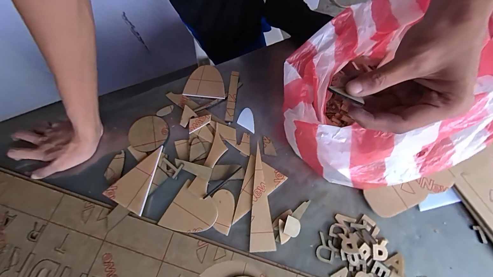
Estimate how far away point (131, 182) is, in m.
0.372
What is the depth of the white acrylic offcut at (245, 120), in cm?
41.7
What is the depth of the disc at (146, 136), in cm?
41.0
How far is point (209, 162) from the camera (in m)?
0.385
